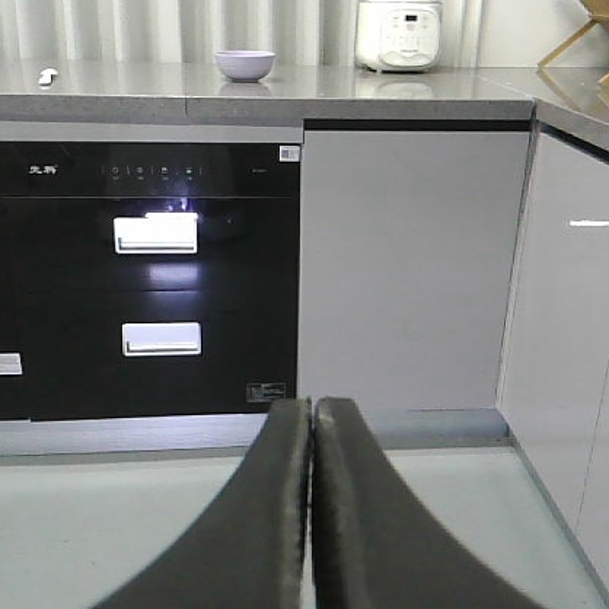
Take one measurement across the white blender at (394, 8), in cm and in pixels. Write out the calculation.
True size ≈ 20.6 cm
Endpoints: (359, 8), (440, 8)
Size in pixels = 440 − 359 = 81 px
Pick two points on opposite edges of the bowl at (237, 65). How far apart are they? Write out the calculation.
True size ≈ 11.6 cm
Endpoints: (217, 65), (271, 65)
Size in pixels = 271 − 217 = 54 px
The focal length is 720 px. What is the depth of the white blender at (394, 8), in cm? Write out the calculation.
Distance from the camera = focal length × true size ÷ size in pixels = 720 × 20.6 ÷ 81 = 183.1 cm
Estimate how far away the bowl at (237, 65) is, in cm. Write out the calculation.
Distance from the camera = focal length × true size ÷ size in pixels = 720 × 11.6 ÷ 54 = 154.7 cm
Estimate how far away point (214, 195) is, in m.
1.463
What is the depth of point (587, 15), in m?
1.997
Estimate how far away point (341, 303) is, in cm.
158.0
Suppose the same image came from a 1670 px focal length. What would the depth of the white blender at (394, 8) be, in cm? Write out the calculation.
Distance from the camera = focal length × true size ÷ size in pixels = 1670 × 20.6 ÷ 81 = 424.7 cm
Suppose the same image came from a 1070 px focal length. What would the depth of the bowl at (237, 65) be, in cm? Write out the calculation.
Distance from the camera = focal length × true size ÷ size in pixels = 1070 × 11.6 ÷ 54 = 229.9 cm
